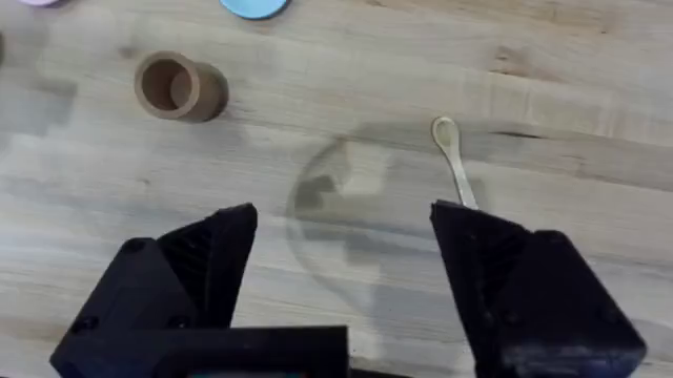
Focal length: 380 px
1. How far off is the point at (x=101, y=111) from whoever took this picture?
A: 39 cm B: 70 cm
A
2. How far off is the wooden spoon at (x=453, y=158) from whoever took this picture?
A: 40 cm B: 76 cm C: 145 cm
A
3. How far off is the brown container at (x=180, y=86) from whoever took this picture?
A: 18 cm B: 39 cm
B
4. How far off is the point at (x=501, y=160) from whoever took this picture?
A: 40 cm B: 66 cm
A
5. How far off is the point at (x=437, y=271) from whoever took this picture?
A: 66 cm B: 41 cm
B
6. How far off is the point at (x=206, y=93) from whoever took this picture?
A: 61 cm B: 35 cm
B
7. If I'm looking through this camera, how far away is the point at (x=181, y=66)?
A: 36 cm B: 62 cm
A
